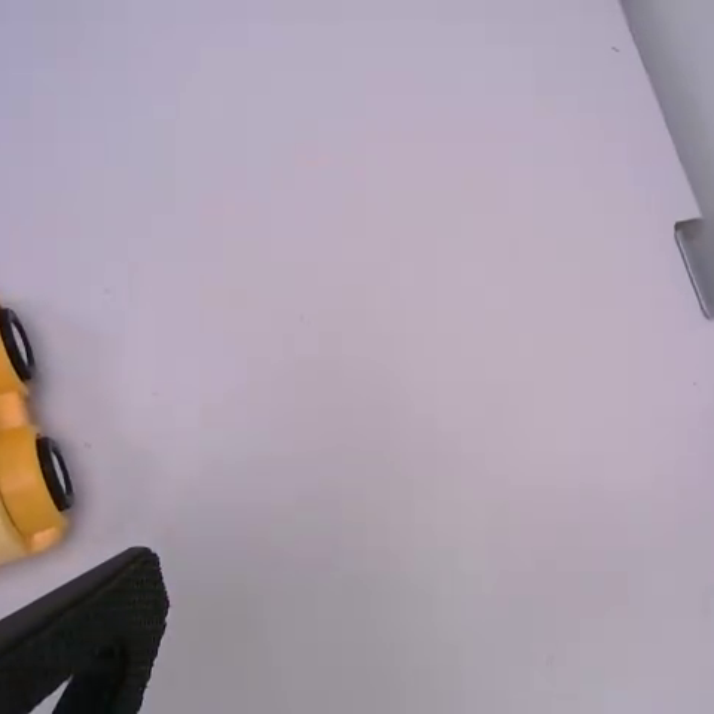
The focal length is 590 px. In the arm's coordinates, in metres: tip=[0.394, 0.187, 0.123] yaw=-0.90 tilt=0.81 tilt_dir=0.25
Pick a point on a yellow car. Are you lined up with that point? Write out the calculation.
Yellow car: at (15, 479)
Going straight down, the gripper lands at: (288, 548)
Error right in the picture ≈ -0.092 m
Error up in the picture ≈ 0.023 m
Picture right, in the arm's axes = (cos(yaw), sin(yaw)) = (cos(-0.90), sin(-0.90)) = (0.622, -0.783)
Picture up, in the arm's axes = (-sin(yaw), cos(yaw)) = (0.783, 0.622)
Move = error right × picture right + error up × picture up = -0.092 × (0.622, -0.783) + 0.023 × (0.783, 0.622) = (-0.039, 0.086) m
New position = tip + move = (0.394, 0.187) + (-0.039, 0.086) = (0.355, 0.273) m
Distance to move = √((-0.039)² + 0.086²) = 0.094 m
Lined up (within 0.02 m)? 0.094 ≥ 0.02, so no
